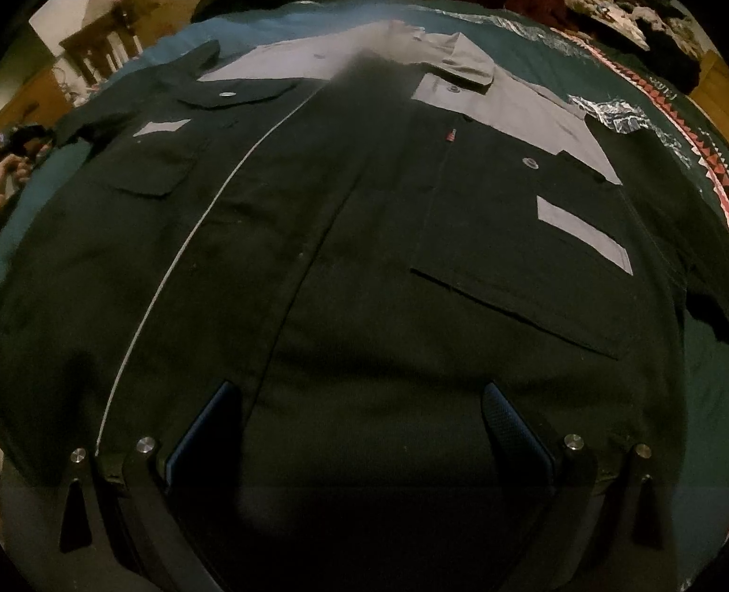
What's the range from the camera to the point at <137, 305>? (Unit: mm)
I'd estimate 118 millimeters.
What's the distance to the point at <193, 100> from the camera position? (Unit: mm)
Its depth is about 204 millimeters.
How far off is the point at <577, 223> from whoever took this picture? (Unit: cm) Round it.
It's 14 centimeters away.
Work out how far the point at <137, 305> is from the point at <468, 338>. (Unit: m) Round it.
Around 0.16 meters, point to point.
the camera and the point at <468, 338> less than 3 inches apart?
no
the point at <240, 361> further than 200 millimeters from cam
no
